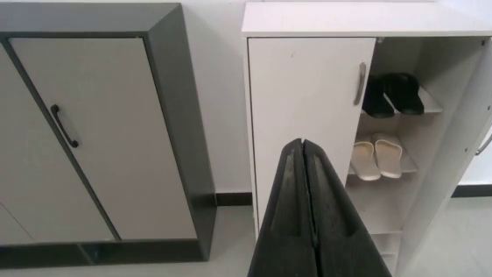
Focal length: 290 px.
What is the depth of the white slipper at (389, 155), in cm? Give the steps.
True size ≈ 7.8 cm
Endpoints: (376, 155), (401, 155)
Size in pixels = 401 − 376 = 25 px
Distance from the camera = focal length × true size / size in pixels = 290 × 7.8 / 25 = 90.5 cm
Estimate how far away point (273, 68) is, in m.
0.569
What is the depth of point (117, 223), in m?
0.862
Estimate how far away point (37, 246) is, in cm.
94.7
